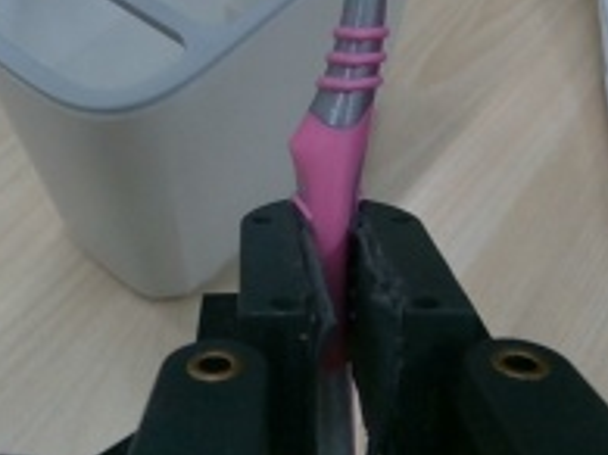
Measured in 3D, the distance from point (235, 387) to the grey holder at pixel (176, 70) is 11 centimetres.
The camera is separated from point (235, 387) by 7 centimetres.
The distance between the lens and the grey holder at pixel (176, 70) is 16 centimetres.
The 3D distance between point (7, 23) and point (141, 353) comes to 12 centimetres.
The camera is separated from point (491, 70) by 32 centimetres.
